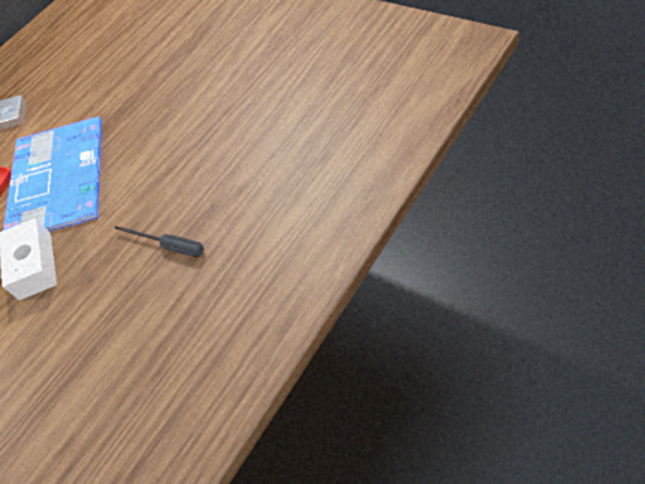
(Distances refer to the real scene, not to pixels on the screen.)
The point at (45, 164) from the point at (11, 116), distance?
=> ~15.3 cm
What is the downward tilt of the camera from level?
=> ~54°
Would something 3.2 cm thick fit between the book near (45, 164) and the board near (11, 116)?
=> yes
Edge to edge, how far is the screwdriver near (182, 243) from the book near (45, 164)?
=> ~4.9 cm
